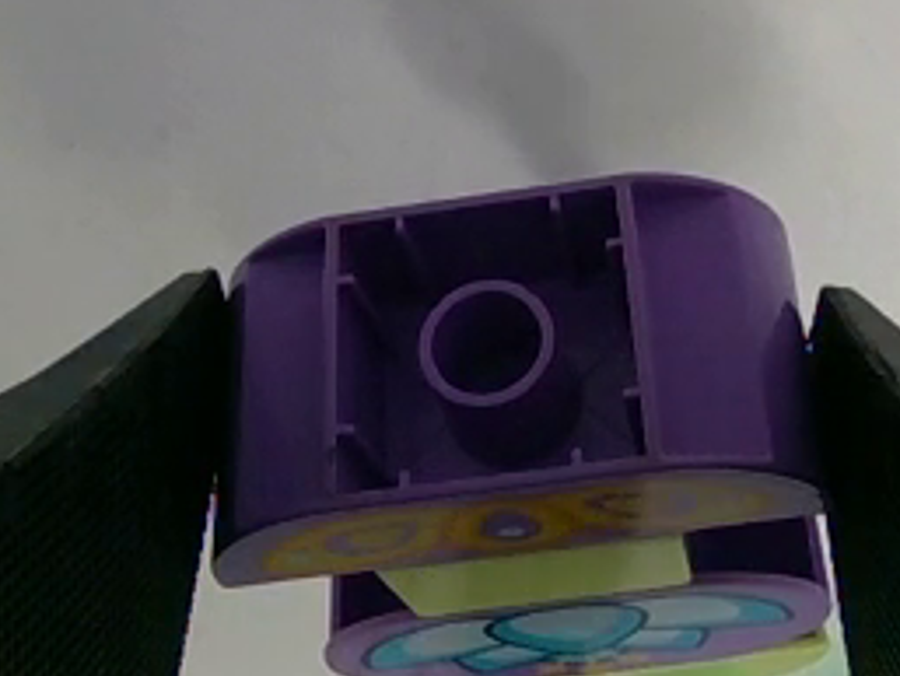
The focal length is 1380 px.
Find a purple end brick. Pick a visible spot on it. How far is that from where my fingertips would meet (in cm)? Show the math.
Where the fingertips would meet: pixel (525, 301), depth ≈ 14.9 cm
Purple end brick: pixel (551, 366), depth ≈ 12.4 cm
Ahead = object depth − fingertip depth = 12.4 − 14.9 = -2.5 cm
Right of the fingertips ≈ 0.3 cm
Down from the fingertips ≈ 0.3 cm
Distance = √(ahead² + right² + down²) = √((-2.5)² + 0.3² + 0.3²) = 2.5 cm
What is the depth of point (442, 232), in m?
0.14
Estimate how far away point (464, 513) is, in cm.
12.4
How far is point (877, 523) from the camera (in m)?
0.12
